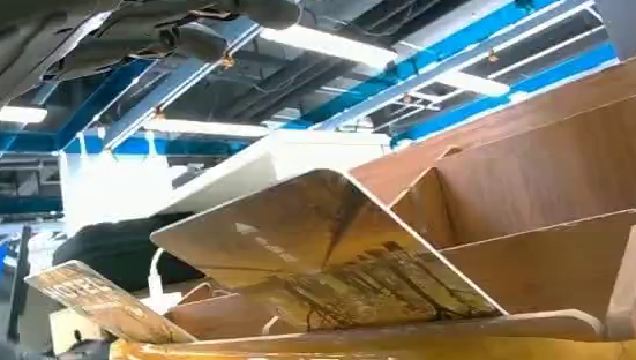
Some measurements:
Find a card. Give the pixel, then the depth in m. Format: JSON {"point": [322, 247], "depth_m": 0.089}
